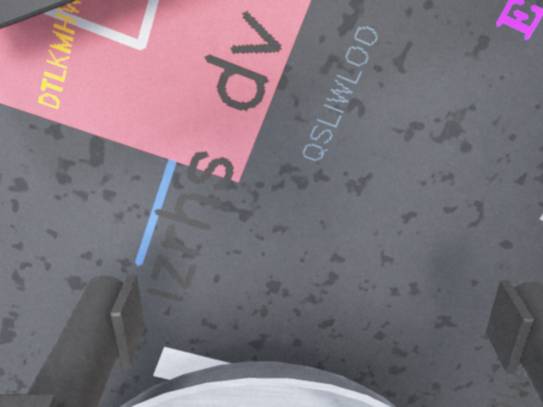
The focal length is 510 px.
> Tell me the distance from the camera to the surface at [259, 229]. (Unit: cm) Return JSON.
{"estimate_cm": 19.3}
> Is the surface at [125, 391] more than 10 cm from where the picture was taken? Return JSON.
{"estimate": true}
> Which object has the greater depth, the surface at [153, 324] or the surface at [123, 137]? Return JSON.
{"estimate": "surface at [153, 324]"}
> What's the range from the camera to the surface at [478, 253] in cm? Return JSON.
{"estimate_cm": 20.3}
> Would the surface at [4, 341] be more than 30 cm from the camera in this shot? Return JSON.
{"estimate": false}
